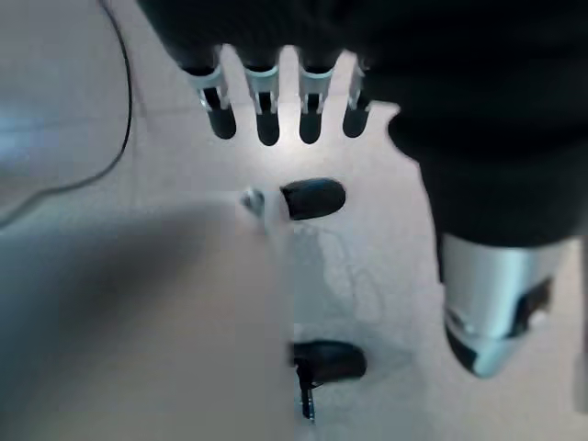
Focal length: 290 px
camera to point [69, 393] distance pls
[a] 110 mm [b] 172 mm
[a] 110 mm
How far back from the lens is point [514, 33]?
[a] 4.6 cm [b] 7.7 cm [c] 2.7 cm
[a] 4.6 cm
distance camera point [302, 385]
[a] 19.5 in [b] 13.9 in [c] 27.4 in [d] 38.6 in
[a] 19.5 in
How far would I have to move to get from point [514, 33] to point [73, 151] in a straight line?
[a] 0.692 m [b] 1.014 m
[a] 0.692 m
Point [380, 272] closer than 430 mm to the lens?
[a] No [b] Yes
[a] No
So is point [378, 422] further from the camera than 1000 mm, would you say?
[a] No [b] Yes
[a] No
